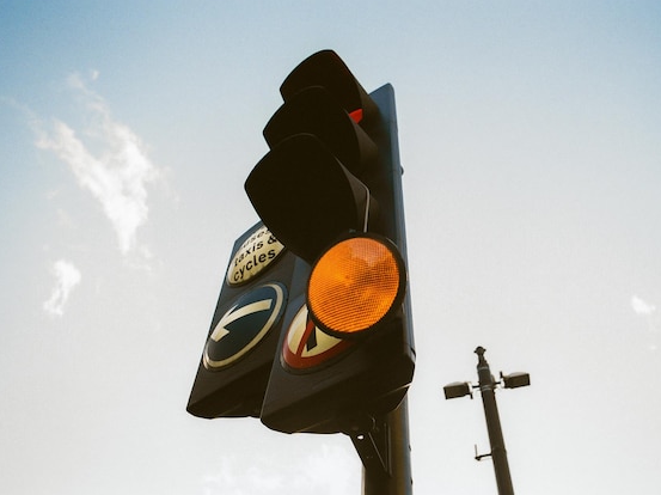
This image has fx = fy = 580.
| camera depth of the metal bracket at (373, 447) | 1.32 m |
